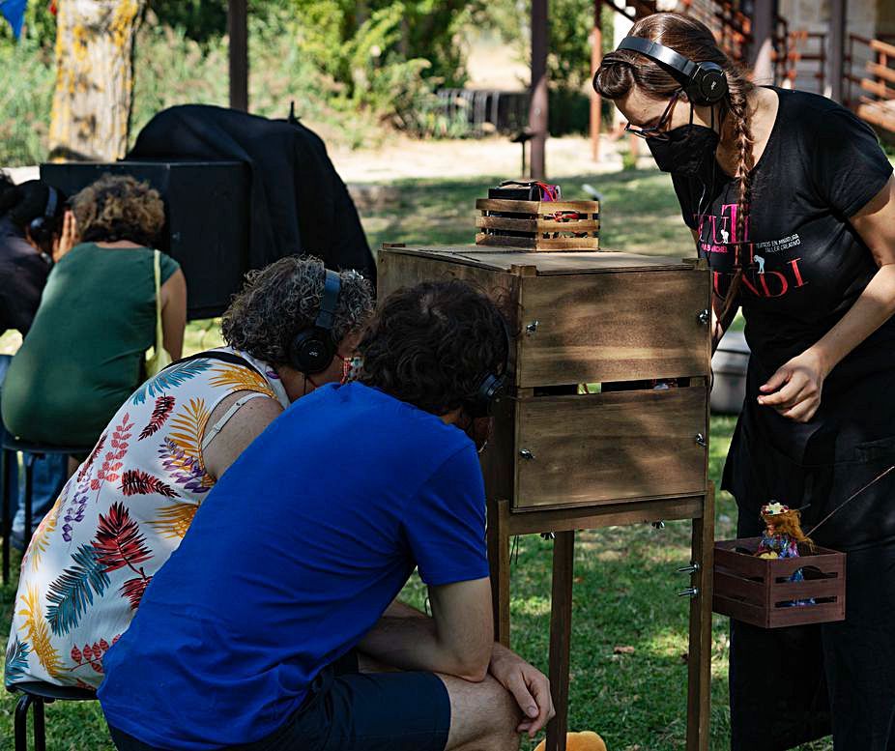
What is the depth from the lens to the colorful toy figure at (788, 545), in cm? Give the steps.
Edge pixels: (783, 504), (785, 606)
Physical size parallel to the image plane ≈ 20.3 cm
Size in the image = √((785 - 783)² + (606 - 504)²) = 102 px
Focal length ≈ 1290 px
Depth = focal length × physical size / size in the image = 1290 × 20.3 / 102 = 256.7 cm
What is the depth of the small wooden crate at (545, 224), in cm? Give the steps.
Edge pixels: (476, 223), (600, 226)
Physical size parallel to the image plane ≈ 25.8 cm
Size in the image = √((600 - 476)² + (226 - 223)²) = 124 px
Depth = focal length × physical size / size in the image = 1290 × 25.8 / 124 = 268.4 cm
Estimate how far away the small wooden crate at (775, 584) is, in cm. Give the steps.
Edge pixels: (712, 583), (846, 583)
Physical size parallel to the image plane ≈ 26.2 cm
Size in the image = 846 - 712 = 134 px
Depth = focal length × physical size / size in the image = 1290 × 26.2 / 134 = 252.2 cm
